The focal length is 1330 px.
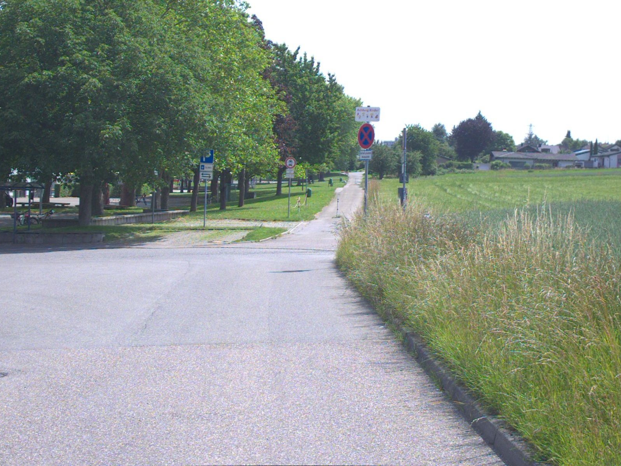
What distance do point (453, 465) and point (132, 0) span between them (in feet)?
155

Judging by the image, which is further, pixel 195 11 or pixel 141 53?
pixel 195 11

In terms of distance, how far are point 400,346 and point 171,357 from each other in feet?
8.30

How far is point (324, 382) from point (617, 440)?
17.7 ft

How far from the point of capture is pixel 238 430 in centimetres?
925

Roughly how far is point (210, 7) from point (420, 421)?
53.9 m

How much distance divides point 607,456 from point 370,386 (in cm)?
572

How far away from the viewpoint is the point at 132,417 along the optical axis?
9779mm

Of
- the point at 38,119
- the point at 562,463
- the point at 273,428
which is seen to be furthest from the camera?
the point at 38,119

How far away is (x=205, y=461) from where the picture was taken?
8083 mm

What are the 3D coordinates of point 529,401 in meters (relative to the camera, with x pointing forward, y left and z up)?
(8.45, -1.39, -1.06)

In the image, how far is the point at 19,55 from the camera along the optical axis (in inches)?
2066

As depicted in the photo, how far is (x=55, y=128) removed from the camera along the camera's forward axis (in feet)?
173

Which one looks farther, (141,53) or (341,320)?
(141,53)

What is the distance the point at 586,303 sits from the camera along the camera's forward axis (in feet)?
24.7

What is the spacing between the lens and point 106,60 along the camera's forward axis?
4992cm

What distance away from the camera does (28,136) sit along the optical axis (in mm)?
49563

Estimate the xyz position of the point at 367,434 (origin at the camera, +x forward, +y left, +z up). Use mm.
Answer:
(9071, -388, -1363)

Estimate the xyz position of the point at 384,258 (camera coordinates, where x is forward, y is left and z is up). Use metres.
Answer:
(20.58, -1.14, -0.40)

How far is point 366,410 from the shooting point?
10.2 m

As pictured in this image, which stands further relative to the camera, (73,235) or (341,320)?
(73,235)

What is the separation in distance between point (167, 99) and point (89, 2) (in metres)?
4.76

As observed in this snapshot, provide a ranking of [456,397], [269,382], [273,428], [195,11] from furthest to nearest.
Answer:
1. [195,11]
2. [269,382]
3. [456,397]
4. [273,428]
